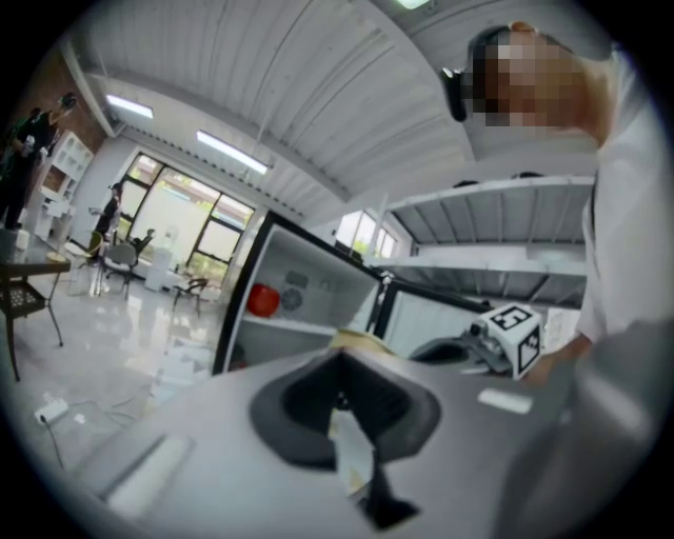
Q1. Check the photo: how much farther is the spot at pixel (x=435, y=151) than the spot at pixel (x=246, y=302) in feet?
A1. approx. 3.3 feet

Q2. Is the spot at pixel (x=207, y=196) less than 4 feet from the camera? True or false?
A2. false

Q3. Report the depth value at the spot at pixel (x=422, y=371). Give it in feet.
A3. approx. 0.2 feet

